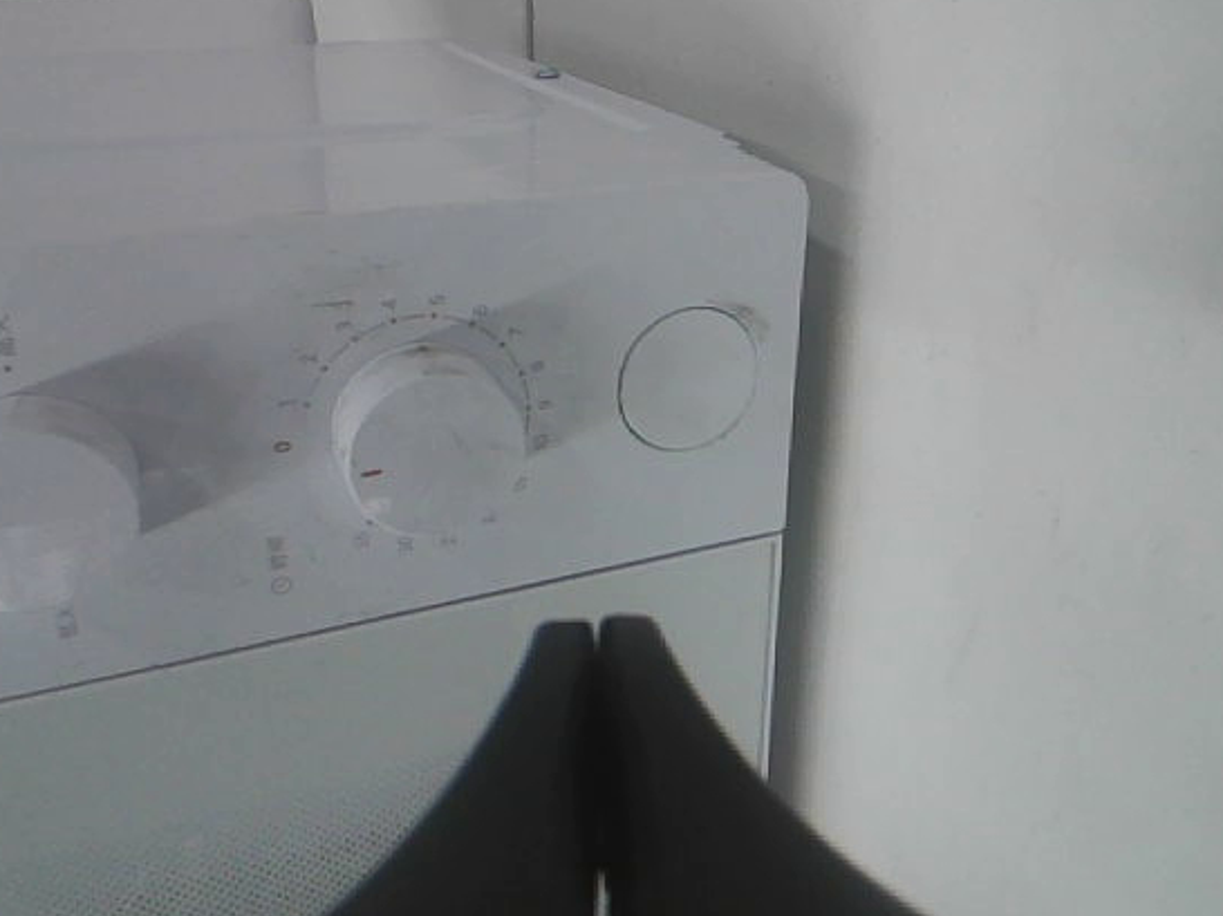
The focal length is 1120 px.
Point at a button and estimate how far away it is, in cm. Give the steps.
Location: (688, 379)
Edge pixels: (687, 307), (687, 449)
Size in pixels = 449 - 307 = 142 px
True size ~ 3.4 cm
Distance from the camera = focal length * true size / size in pixels = 1120 * 3.4 / 142 = 26.8 cm
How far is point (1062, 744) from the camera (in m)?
0.21
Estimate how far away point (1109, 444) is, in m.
0.19
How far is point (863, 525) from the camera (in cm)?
26.7
